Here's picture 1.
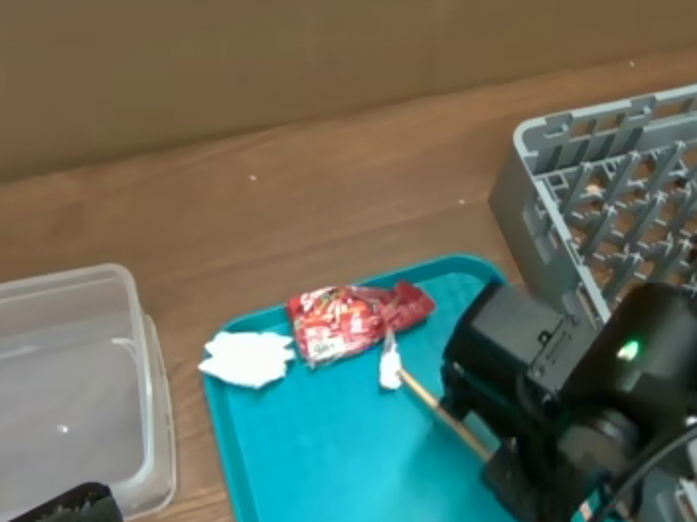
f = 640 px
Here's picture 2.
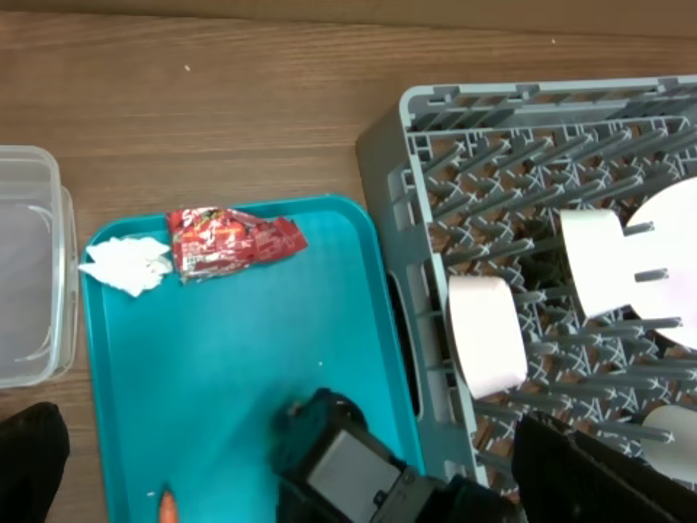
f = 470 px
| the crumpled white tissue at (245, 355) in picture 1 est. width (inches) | 1.9 |
